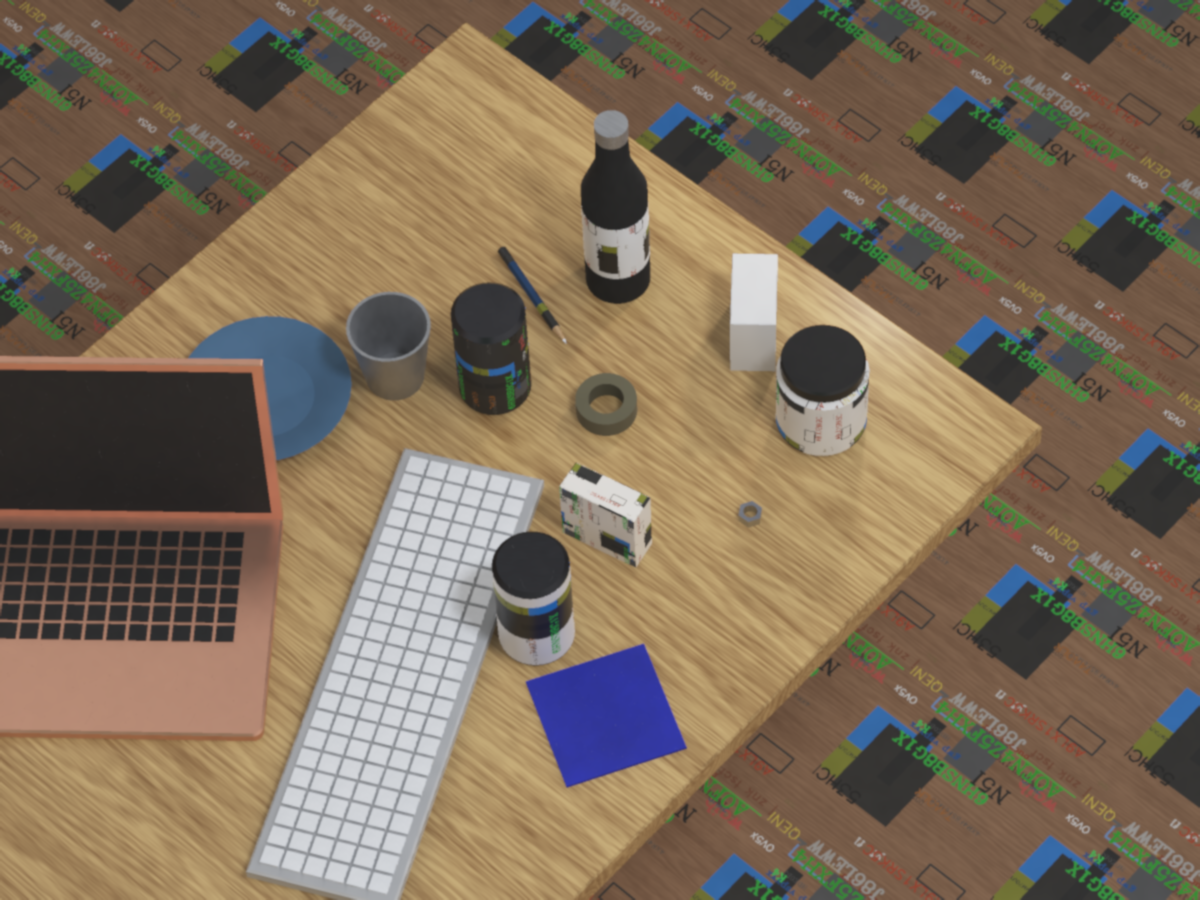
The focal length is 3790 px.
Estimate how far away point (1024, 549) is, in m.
4.243
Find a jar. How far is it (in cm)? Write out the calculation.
Position in the image: (822, 390)
Endpoints: (822, 325), (822, 455)
Size in the image = 455 - 325 = 130 px
Actual size: about 11.9 cm
Distance = focal length * actual size / size in the image = 3790 * 11.9 / 130 = 346.9 cm
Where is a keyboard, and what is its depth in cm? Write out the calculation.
Position in the image: (394, 683)
Endpoints: (327, 655), (467, 703)
Size in the image = sqrt((467 - 327)^2 + (703 - 655)^2) = 148 px
Actual size: about 13.1 cm
Distance = focal length * actual size / size in the image = 3790 * 13.1 / 148 = 335.5 cm
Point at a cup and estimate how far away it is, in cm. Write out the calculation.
Position in the image: (390, 343)
Endpoints: (379, 396), (392, 292)
Size in the image = sqrt((392 - 379)^2 + (396 - 292)^2) = 105 px
Actual size: about 9.4 cm
Distance = focal length * actual size / size in the image = 3790 * 9.4 / 105 = 339.3 cm
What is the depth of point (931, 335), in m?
4.403
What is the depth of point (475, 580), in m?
3.299
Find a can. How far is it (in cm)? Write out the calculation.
Position in the image: (533, 598)
Endpoints: (495, 601), (571, 594)
Size in the image = sqrt((571 - 495)^2 + (601 - 594)^2) = 76 px
Actual size: about 6.4 cm
Distance = focal length * actual size / size in the image = 3790 * 6.4 / 76 = 319.2 cm
